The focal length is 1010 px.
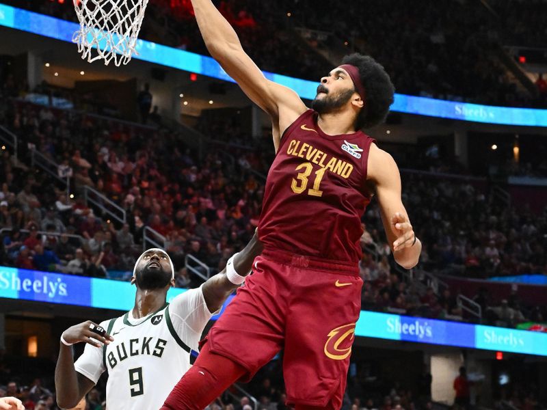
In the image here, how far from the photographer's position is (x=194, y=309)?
5.86m

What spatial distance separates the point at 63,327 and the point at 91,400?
23.4ft

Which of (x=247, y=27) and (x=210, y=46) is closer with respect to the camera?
(x=210, y=46)

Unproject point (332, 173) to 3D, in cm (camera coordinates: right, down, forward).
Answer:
(26, -14, 450)

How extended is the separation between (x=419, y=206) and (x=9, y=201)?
13.6 metres

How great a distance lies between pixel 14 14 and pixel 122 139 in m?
3.75

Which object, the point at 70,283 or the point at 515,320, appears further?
the point at 515,320

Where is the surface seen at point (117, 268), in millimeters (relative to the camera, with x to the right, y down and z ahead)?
(-2707, 1108, 17469)

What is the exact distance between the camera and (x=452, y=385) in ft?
87.6

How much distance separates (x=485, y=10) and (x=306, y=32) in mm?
8109

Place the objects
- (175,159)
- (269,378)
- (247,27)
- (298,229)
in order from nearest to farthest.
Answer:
(298,229)
(269,378)
(175,159)
(247,27)

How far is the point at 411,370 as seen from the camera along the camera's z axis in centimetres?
2598

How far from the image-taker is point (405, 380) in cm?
2591

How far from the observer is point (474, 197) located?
29.8 metres

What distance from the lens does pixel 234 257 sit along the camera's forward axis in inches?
213

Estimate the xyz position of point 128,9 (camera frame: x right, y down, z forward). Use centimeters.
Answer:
(-88, -119, 611)

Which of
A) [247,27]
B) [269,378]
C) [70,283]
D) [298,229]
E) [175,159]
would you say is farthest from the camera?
[247,27]

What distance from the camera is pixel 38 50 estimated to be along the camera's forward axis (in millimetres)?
26062

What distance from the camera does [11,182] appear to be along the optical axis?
1842cm

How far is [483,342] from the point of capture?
23.0 meters

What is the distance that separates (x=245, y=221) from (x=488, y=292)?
6848mm

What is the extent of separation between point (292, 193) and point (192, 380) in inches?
36.5
